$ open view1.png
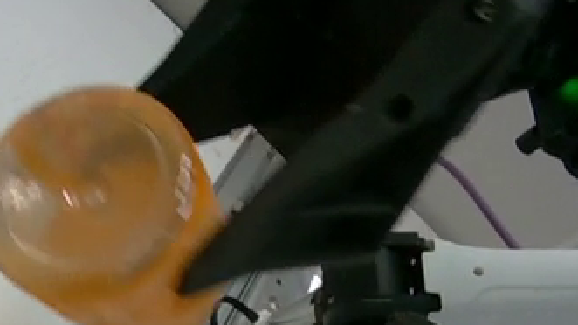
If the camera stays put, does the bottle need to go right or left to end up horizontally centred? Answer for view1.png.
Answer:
right
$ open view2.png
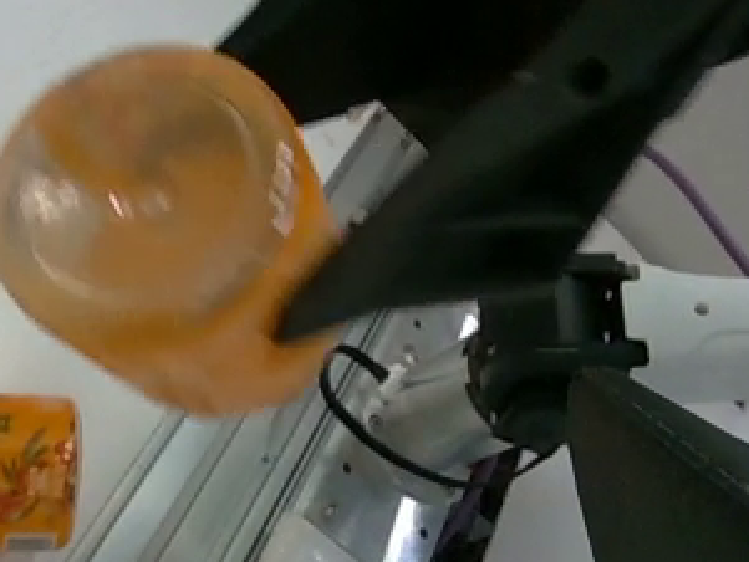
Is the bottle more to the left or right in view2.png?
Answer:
left
